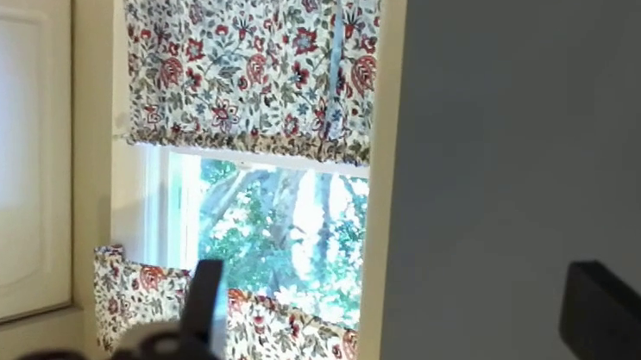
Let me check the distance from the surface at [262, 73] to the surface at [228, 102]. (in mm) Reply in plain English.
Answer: About 86 millimetres apart.
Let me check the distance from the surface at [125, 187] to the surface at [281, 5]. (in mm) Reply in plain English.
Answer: About 565 millimetres apart.
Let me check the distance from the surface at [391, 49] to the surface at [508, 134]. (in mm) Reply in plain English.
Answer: About 71 millimetres apart.
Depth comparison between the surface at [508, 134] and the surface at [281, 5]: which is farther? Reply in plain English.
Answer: The surface at [281, 5], by depth.
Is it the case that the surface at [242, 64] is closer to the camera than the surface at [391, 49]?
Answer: no
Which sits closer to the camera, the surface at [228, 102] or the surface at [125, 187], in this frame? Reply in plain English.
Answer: the surface at [228, 102]
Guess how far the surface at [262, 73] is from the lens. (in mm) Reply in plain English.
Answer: Depth: 1103 millimetres.
